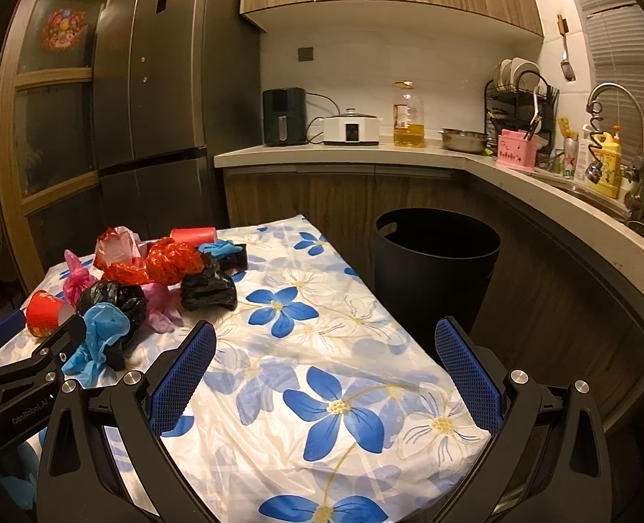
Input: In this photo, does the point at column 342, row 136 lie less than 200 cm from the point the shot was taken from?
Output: Yes
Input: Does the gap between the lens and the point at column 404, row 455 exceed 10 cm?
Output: Yes
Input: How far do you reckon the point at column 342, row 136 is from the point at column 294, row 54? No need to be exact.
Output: Approximately 67 cm
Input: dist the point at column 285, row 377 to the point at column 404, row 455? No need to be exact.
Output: Approximately 14 cm
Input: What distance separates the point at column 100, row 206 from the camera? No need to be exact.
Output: Approximately 103 cm
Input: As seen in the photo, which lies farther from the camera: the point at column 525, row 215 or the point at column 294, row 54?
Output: The point at column 294, row 54
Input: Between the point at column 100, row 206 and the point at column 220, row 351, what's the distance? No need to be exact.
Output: Approximately 137 cm
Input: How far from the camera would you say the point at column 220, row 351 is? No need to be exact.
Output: Approximately 28 cm
